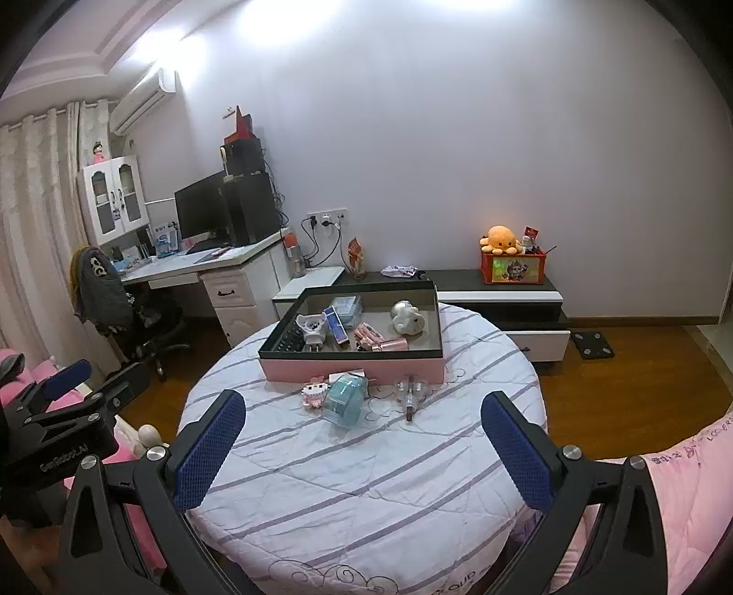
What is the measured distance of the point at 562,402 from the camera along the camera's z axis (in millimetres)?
1023

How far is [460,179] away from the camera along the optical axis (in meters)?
1.288

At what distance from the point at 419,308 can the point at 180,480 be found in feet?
1.782

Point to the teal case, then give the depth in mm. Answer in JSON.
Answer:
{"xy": [345, 402], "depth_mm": 330}

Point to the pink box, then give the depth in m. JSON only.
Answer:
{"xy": [352, 363], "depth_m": 0.392}

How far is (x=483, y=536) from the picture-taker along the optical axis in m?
0.187

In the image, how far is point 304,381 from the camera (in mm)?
426

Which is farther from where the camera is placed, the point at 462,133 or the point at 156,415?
the point at 156,415

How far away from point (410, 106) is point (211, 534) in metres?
1.671

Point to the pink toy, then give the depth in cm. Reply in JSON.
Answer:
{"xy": [314, 393], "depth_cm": 37.5}

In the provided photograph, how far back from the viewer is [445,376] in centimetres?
39.4

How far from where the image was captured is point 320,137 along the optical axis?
1.333 metres

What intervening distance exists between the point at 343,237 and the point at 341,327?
1.202 m

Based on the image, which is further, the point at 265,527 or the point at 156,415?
the point at 156,415

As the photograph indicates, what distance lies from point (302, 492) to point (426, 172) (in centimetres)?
146.3

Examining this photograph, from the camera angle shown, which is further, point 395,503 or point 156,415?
point 156,415

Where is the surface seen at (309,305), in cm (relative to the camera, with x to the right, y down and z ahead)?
(-11.4, -1.8, 61.6)

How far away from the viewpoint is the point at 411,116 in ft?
3.869

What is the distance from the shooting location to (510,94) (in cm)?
97.1

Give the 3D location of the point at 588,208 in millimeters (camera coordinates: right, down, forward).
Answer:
(1290, -596, 1128)
